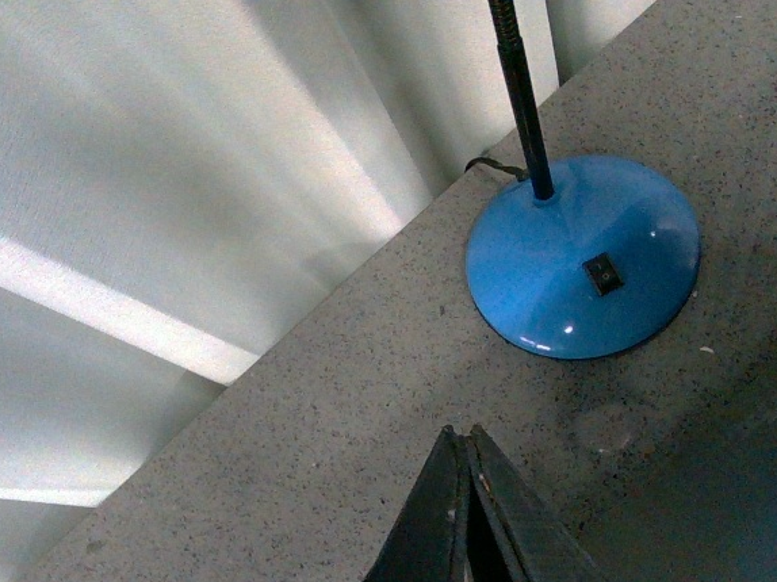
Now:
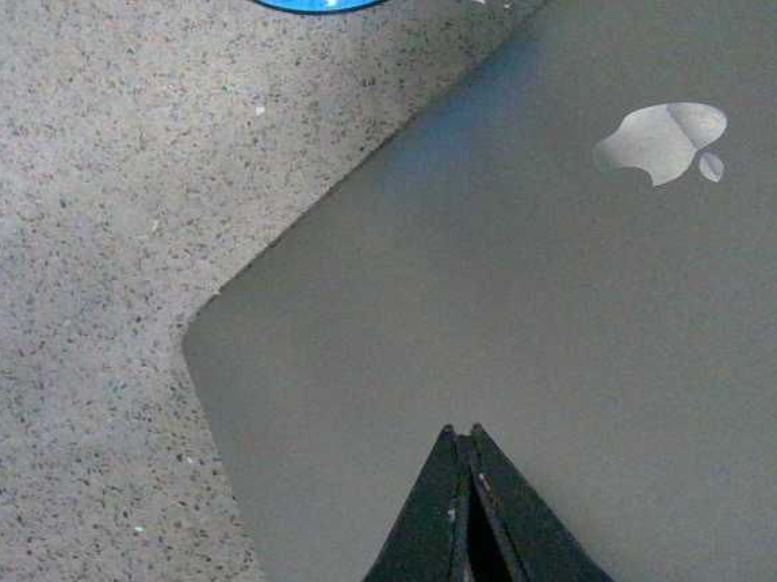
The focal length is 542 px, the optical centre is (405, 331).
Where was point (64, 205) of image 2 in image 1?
[383, 501]
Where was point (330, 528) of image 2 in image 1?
out of view
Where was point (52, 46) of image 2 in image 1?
[374, 377]
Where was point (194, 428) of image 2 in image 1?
out of view
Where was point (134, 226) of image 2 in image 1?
hidden
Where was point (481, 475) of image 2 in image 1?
on the gripper
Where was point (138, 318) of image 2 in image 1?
out of view
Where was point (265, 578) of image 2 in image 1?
out of view
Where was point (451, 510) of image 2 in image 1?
on the gripper
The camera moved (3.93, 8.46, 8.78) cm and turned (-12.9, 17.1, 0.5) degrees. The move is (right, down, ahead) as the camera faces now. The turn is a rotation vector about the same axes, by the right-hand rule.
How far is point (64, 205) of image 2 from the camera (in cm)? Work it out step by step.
In image 1: (383, 501)
Lens distortion: small
Without the rotation = (383, 501) rotated by (12.9, -17.1, -0.5) degrees = (219, 380)
Shift in y = 380 - 205 = 175 px
Pixels from centre = 380 - 331 = 49 px
Depth = (focal length * move down - pixels from centre * move ahead) / shift = (542 * 8.46 - 49 * 8.78) / 175 = (4585.32 - 430.22) / 175 = 4155.1 / 175 = 23.7 cm
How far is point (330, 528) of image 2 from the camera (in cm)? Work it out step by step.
In image 1: out of view, so can't triangulate
Estimated depth ≈ 19.5 cm
